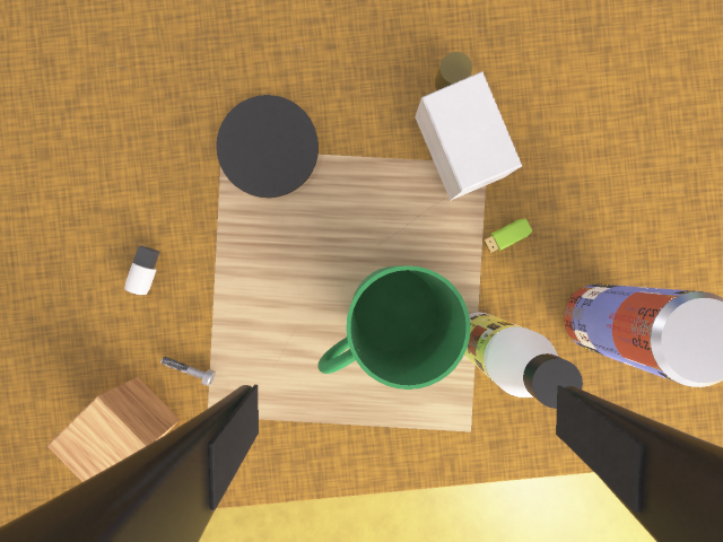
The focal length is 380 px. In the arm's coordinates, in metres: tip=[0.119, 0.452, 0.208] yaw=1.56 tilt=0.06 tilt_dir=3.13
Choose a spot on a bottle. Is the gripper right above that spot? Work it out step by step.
Bottle: at (519, 359)
Where the gripper would land: (379, 317)
Gap right in the picture ≈ 0.087 m
Gap up in the picture ≈ -0.011 m
Picture right, in the arm's axes = (cos(yaw), sin(yaw)) = (cos(1.56), sin(1.56)) = (0.011, 1.000)
Picture up, in the arm's axes = (-sin(yaw), cos(yaw)) = (-1.000, 0.011)
Move = gap right × picture right + gap up × picture up = 0.087 × (0.011, 1.000) + (-0.011) × (-1.000, 0.011) = (0.012, 0.087) m
New position = tip + move = (0.119, 0.452) + (0.012, 0.087) = (0.131, 0.539) m
Length of the move = √(0.012² + 0.087²) = 0.088 m
Lined up (within 0.02 m)? 0.088 ≥ 0.02, so no
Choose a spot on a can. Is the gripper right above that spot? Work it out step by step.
Can: at (652, 330)
Where the gripper would land: (379, 317)
Gap right in the picture ≈ 0.184 m
Gap up in the picture ≈ 0.007 m, ignoring height (the point only appears below the landing spot because of the viewpoint)
Picture right, in the arm's axes = (cos(yaw), sin(yaw)) = (cos(1.56), sin(1.56)) = (0.011, 1.000)
Picture up, in the arm's axes = (-sin(yaw), cos(yaw)) = (-1.000, 0.011)
Move = gap right × picture right + gap up × picture up = 0.184 × (0.011, 1.000) + 0.007 × (-1.000, 0.011) = (-0.005, 0.184) m
New position = tip + move = (0.119, 0.452) + (-0.005, 0.184) = (0.114, 0.636) m
Length of the move = √((-0.005)² + 0.184²) = 0.184 m
Lined up (within 0.02 m)? 0.184 ≥ 0.02, so no
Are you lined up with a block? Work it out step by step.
Block: at (467, 136)
Where the gripper would land: (379, 317)
Gap right in the picture ≈ 0.074 m
Gap up in the picture ≈ 0.165 m
Picture right, in the arm's axes = (cos(yaw), sin(yaw)) = (cos(1.56), sin(1.56)) = (0.011, 1.000)
Picture up, in the arm's axes = (-sin(yaw), cos(yaw)) = (-1.000, 0.011)
Move = gap right × picture right + gap up × picture up = 0.074 × (0.011, 1.000) + 0.165 × (-1.000, 0.011) = (-0.164, 0.076) m
New position = tip + move = (0.119, 0.452) + (-0.164, 0.076) = (-0.045, 0.528) m
Length of the move = √((-0.164)² + 0.076²) = 0.181 m
Lined up (within 0.02 m)? 0.181 ≥ 0.02, so no
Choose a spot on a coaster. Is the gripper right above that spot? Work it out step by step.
Coaster: at (267, 146)
Where the gripper would land: (379, 317)
Gap right in the picture ≈ -0.111 m
Gap up in the picture ≈ 0.169 m
Picture right, in the arm's axes = (cos(yaw), sin(yaw)) = (cos(1.56), sin(1.56)) = (0.011, 1.000)
Picture up, in the arm's axes = (-sin(yaw), cos(yaw)) = (-1.000, 0.011)
Move = gap right × picture right + gap up × picture up = -0.111 × (0.011, 1.000) + 0.169 × (-1.000, 0.011) = (-0.170, -0.109) m
New position = tip + move = (0.119, 0.452) + (-0.170, -0.109) = (-0.051, 0.343) m
Length of the move = √((-0.170)² + (-0.109)²) = 0.202 m
Lined up (within 0.02 m)? 0.202 ≥ 0.02, so no
